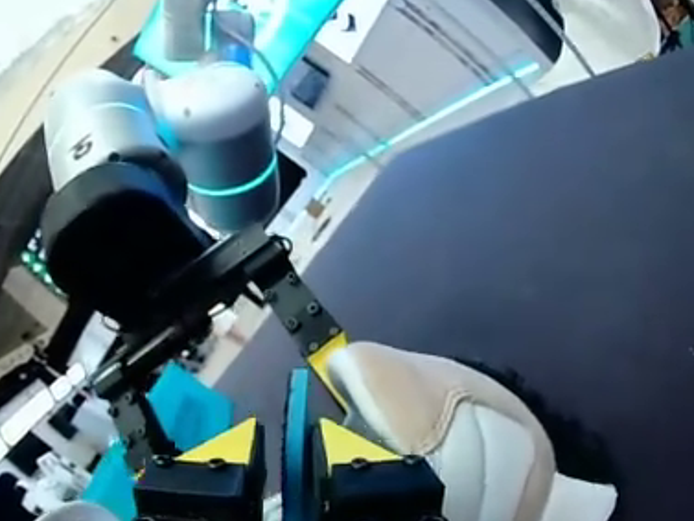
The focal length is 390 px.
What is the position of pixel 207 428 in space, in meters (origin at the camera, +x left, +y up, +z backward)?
(0.210, -0.261, -0.535)

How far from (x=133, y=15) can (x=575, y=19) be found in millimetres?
5795

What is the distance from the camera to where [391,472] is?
0.269ft

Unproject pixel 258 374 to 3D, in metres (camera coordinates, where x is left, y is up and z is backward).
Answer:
(0.156, -0.207, -0.669)

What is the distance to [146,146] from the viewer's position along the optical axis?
223mm

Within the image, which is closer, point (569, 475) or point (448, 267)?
point (569, 475)

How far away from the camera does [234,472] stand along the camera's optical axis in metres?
0.079

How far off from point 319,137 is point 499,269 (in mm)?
5690

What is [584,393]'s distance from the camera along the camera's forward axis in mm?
159

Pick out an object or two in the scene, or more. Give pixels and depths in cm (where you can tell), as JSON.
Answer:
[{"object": "white sneaker", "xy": [488, 457], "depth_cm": 9.2}, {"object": "black insole", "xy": [299, 468]}]

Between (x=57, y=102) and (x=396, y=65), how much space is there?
4.356 metres

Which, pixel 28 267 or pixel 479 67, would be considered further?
pixel 28 267

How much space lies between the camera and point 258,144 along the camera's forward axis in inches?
13.17

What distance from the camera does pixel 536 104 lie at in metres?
0.416

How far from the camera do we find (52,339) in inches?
223.13

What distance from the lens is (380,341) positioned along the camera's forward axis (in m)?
0.386

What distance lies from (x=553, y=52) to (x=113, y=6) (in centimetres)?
552.8

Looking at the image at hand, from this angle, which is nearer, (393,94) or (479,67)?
(479,67)
